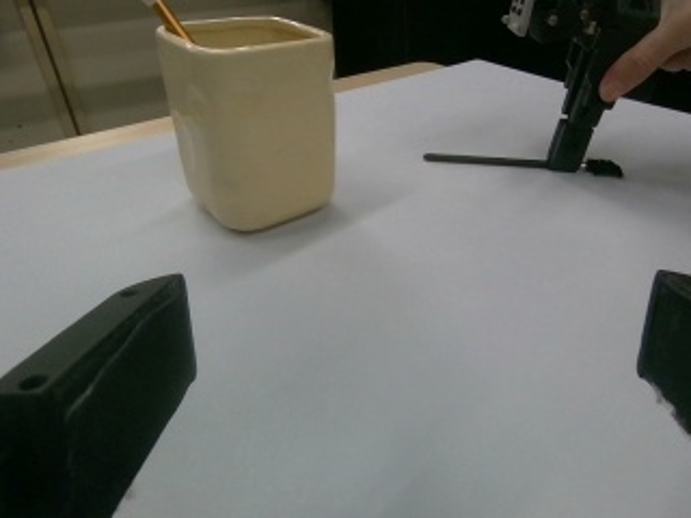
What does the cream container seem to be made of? It seems to be made of glazed ceramic.
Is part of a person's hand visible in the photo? Yes, part of a hand can be seen at the upper right.
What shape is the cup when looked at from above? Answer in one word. Square
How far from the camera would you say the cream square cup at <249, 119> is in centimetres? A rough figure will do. 25 cm
